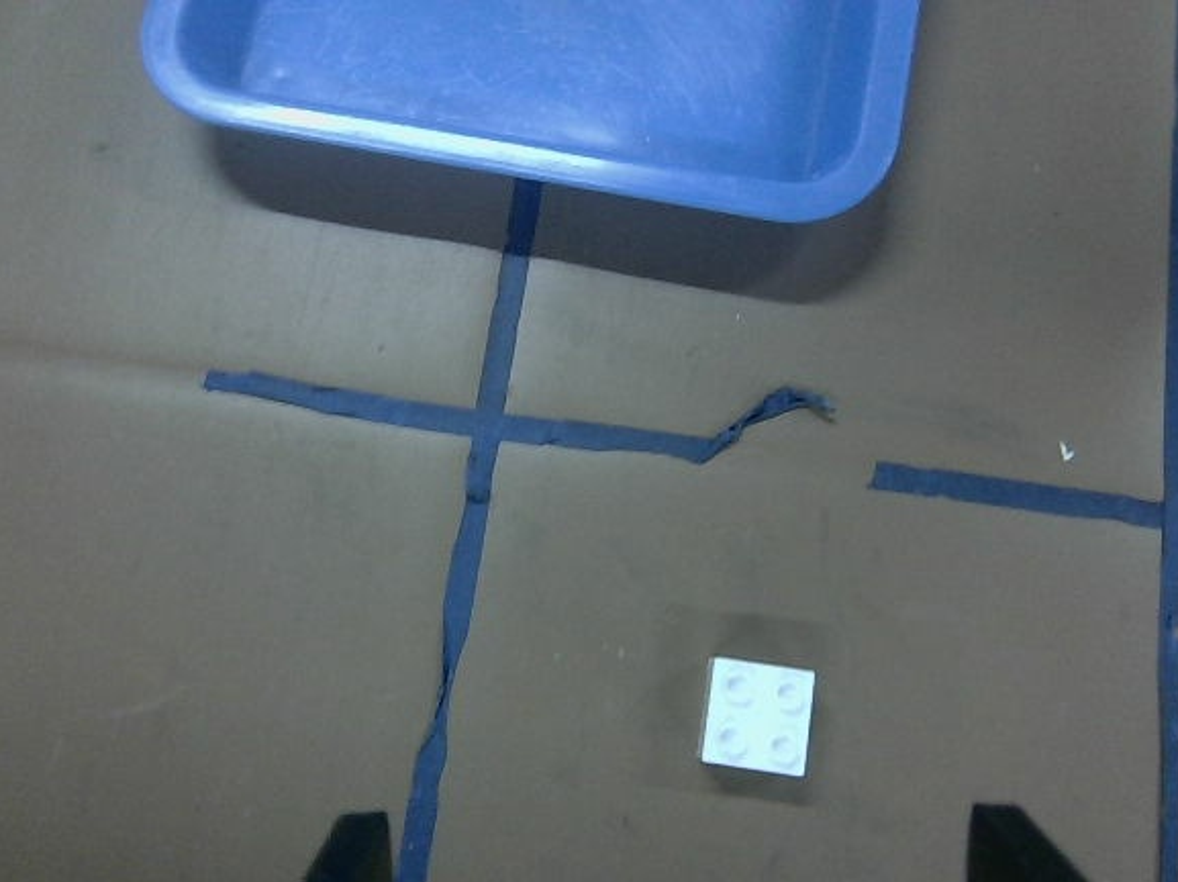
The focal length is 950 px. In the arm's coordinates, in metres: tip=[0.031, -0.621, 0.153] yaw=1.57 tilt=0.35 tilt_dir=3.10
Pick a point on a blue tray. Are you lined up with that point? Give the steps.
Blue tray: pixel (744, 107)
Going straight down, the gripper lands at: (639, 779)
Gap right in the image ≈ 0.046 m
Gap up in the image ≈ 0.239 m
Image right, in the arm's axes = (cos(yaw), sin(yaw)) = (cos(1.57), sin(1.57)) = (0.001, 1.000)
Image up, in the arm's axes = (-sin(yaw), cos(yaw)) = (-1.000, 0.001)
Move = gap right × image right + gap up × image up = 0.046 × (0.001, 1.000) + 0.239 × (-1.000, 0.001) = (-0.239, 0.046) m
Target = tip + move = (0.031, -0.621) + (-0.239, 0.046) = (-0.208, -0.575) m
Distance to move = √((-0.239)² + 0.046²) = 0.243 m
Lined up (within 0.02 m)? 0.243 ≥ 0.02, so no
